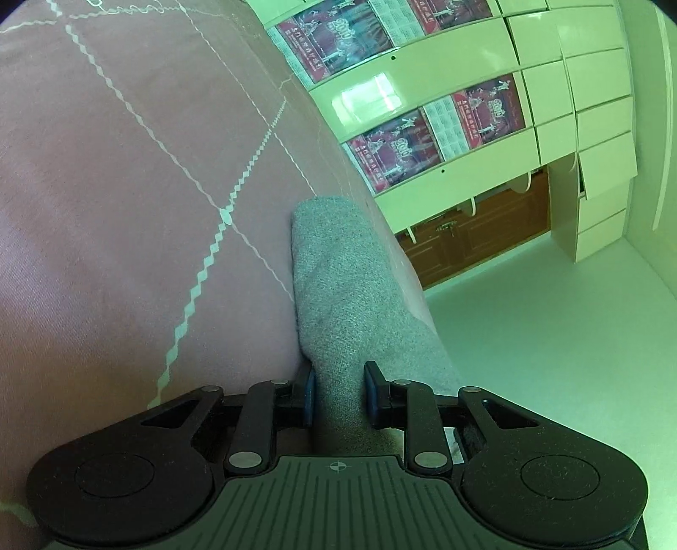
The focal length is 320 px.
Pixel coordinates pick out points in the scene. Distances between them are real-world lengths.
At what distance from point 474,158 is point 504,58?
688mm

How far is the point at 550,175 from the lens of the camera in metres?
2.227

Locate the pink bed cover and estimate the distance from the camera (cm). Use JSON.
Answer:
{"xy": [127, 212], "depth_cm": 8.0}

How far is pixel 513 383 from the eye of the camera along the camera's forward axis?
90.85 inches

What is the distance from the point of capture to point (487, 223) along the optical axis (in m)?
2.626

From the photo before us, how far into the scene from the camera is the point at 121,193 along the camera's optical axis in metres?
0.079

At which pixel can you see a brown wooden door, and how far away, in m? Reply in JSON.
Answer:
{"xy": [478, 237], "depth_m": 2.739}

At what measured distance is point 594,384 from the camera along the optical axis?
1889 millimetres

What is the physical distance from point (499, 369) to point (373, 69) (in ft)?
8.008

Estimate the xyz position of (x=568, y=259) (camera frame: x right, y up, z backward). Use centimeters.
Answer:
(235.6, 36.7, -258.5)

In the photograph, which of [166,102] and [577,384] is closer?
[166,102]

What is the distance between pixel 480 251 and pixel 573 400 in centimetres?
166.0

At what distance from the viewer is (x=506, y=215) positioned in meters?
2.571

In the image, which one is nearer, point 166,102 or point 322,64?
point 166,102

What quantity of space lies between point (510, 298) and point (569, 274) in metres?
0.693

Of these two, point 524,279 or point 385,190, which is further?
point 524,279

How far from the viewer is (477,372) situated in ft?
8.311

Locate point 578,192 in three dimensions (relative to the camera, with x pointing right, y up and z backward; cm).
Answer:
(195.7, 83.2, -191.9)

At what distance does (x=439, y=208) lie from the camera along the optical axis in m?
1.970

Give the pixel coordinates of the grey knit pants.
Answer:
(343, 296)
